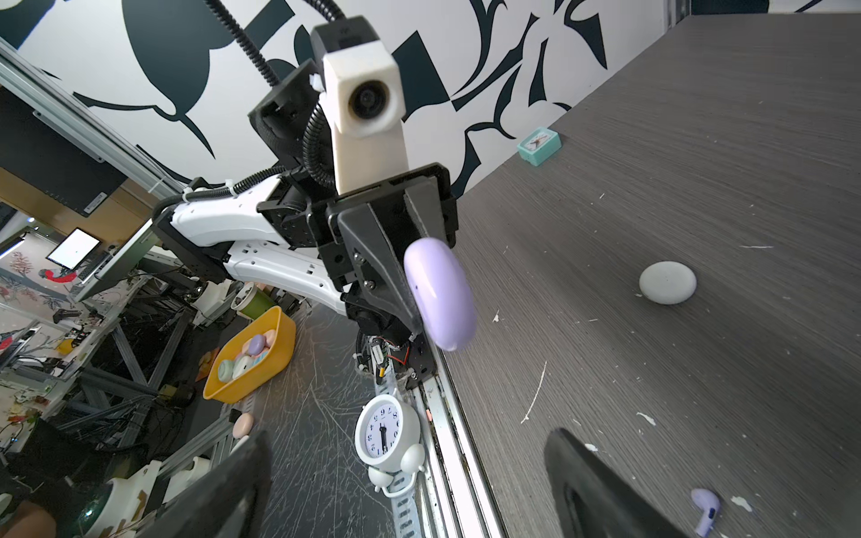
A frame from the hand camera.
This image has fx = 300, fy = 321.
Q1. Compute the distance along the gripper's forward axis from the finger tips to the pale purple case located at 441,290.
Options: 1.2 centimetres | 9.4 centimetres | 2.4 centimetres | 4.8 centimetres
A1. 4.8 centimetres

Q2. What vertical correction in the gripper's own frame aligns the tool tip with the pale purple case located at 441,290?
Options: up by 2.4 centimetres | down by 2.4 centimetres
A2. up by 2.4 centimetres

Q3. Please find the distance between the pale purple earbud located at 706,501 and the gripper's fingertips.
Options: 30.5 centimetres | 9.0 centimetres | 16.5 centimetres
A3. 30.5 centimetres

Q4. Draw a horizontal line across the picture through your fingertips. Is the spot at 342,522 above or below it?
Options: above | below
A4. below

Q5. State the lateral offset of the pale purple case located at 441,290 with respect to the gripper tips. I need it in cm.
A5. right by 1.4 centimetres

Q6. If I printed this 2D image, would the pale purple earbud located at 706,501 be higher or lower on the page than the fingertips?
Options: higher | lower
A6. lower

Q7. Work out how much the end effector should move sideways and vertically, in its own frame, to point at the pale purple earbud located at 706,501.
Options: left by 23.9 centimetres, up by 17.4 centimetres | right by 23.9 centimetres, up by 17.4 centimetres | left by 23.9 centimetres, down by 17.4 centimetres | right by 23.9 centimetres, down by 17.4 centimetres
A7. right by 23.9 centimetres, down by 17.4 centimetres

